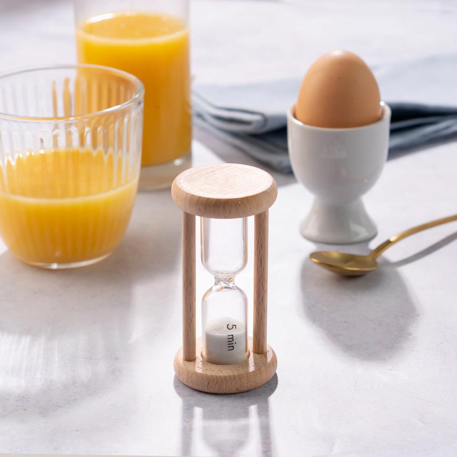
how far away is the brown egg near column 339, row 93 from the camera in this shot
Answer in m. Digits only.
0.551
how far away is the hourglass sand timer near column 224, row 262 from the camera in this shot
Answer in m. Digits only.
0.463
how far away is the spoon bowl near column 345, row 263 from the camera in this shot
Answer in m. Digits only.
0.560
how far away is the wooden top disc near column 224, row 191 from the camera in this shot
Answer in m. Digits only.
0.452
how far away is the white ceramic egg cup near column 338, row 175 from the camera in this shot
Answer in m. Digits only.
0.571
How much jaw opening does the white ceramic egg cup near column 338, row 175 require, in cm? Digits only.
6.0
